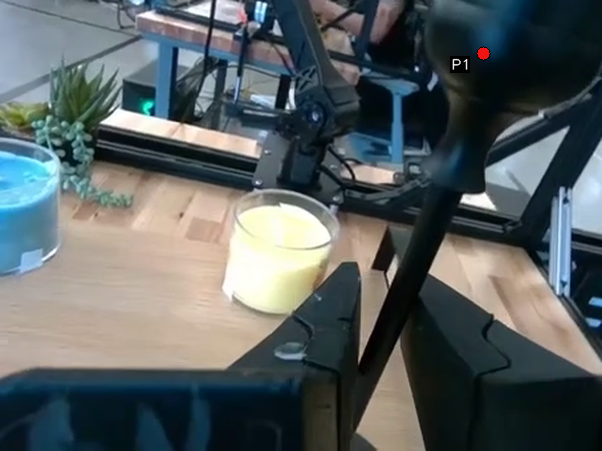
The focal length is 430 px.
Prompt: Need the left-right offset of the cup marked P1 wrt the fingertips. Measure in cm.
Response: 1.2 cm right

